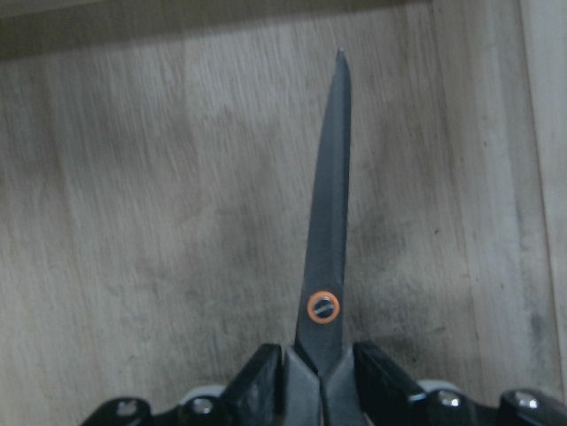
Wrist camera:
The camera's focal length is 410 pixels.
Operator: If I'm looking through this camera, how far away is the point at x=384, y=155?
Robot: 0.166 m.
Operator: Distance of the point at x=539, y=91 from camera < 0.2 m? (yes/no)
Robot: Yes.
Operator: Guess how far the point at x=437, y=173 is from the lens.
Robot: 0.168 m.
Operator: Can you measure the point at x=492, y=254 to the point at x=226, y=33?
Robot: 0.130 m.
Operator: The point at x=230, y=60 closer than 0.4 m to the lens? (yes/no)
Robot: Yes.
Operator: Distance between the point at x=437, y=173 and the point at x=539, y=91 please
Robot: 0.050 m.
